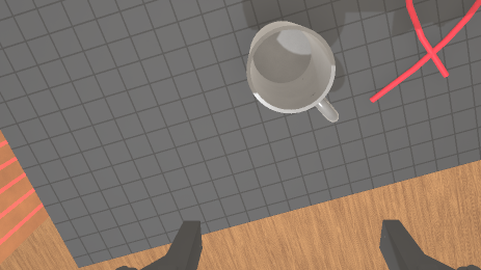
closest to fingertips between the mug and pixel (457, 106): The mug
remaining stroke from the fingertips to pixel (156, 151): 216 millimeters
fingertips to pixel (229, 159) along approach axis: 217 millimeters
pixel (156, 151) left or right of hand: Left
